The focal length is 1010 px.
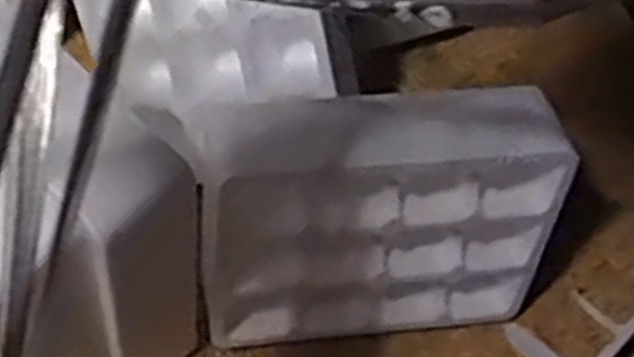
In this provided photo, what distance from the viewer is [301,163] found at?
25.19 inches

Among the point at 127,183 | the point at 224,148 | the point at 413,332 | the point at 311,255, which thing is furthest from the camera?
the point at 413,332

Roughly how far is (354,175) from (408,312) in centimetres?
17.2

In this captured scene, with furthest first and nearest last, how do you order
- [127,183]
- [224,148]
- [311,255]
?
[311,255], [224,148], [127,183]

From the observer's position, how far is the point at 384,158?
2.137 feet

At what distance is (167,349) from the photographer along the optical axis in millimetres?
739

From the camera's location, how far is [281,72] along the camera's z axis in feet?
2.53

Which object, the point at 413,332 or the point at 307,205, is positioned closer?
the point at 307,205

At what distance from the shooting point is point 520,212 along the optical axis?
2.379 feet

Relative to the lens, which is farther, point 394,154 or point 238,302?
point 238,302

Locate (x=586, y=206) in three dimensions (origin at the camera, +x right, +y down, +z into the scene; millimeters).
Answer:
(225, 24, 860)

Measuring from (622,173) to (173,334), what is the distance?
41.9 centimetres

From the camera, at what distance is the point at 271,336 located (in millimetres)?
763

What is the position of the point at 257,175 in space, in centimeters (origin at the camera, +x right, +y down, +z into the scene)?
(-3.8, -0.2, 64.1)

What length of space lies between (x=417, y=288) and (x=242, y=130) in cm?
20.9

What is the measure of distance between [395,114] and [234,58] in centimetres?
17.3

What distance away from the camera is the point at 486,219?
0.73 m

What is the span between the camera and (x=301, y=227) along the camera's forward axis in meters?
0.68

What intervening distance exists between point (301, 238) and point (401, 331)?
14.3 cm

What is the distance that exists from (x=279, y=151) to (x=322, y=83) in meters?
0.12

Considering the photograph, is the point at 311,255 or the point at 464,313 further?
the point at 464,313

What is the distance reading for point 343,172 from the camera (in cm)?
65.2

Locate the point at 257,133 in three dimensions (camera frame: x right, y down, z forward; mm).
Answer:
(-38, -28, 642)
